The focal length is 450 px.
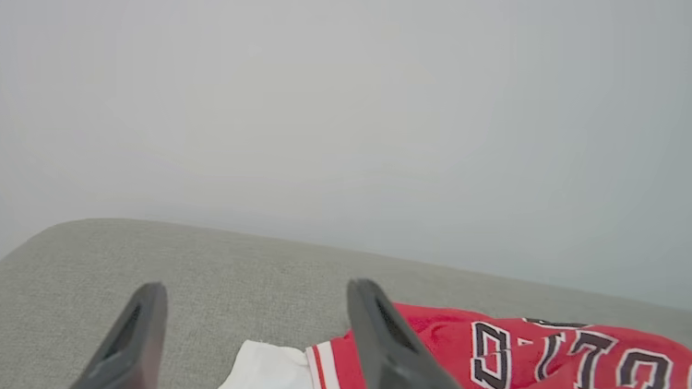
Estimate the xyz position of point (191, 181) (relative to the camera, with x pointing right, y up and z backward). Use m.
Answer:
(-0.204, 0.018, -0.578)

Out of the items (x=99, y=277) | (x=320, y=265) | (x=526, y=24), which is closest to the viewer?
(x=99, y=277)

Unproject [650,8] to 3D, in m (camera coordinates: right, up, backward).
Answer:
(0.330, 0.203, -0.562)

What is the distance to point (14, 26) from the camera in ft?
1.581

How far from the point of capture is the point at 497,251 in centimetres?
66.5

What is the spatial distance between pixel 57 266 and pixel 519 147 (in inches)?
21.26

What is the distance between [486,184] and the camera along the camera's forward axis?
0.624 meters

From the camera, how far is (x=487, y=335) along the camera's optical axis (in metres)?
0.312

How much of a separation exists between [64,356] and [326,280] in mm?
225

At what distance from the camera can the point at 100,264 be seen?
37.7 centimetres

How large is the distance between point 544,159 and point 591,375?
15.02 inches

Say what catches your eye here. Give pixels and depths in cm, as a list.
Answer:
- cushion (41,293): 32.6 cm
- pale wall (263,45): 52.1 cm

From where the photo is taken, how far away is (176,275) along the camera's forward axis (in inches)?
14.96

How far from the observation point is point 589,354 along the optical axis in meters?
0.296

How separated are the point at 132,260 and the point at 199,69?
0.250 meters

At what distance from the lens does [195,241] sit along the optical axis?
437 mm

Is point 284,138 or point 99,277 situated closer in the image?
point 99,277

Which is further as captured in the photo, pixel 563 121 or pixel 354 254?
pixel 563 121
